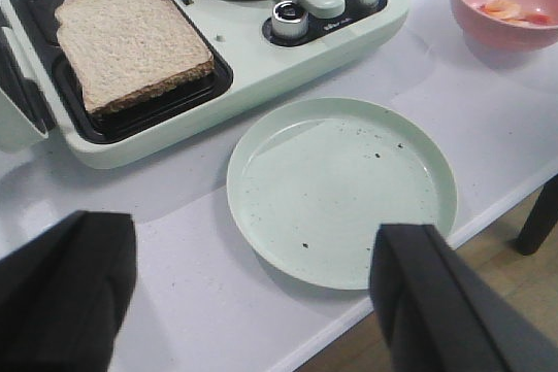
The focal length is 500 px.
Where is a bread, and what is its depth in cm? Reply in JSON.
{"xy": [129, 45], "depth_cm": 42.4}
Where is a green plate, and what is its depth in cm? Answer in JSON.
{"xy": [328, 169], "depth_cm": 44.2}
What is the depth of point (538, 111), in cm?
48.5
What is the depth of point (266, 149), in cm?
45.5
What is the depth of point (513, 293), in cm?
120.9
